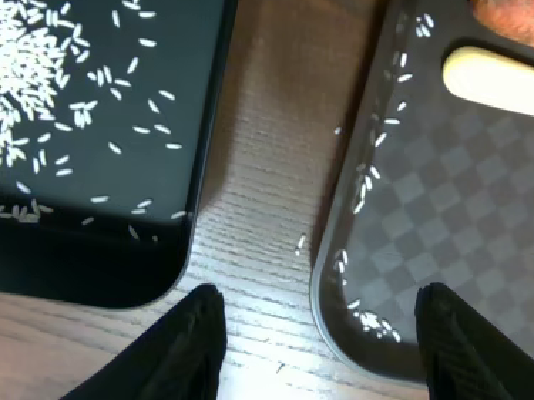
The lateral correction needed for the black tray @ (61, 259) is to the left.
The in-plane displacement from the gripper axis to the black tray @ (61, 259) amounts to 10.4 cm left and 5.3 cm down.
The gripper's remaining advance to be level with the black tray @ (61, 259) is 7.8 cm.
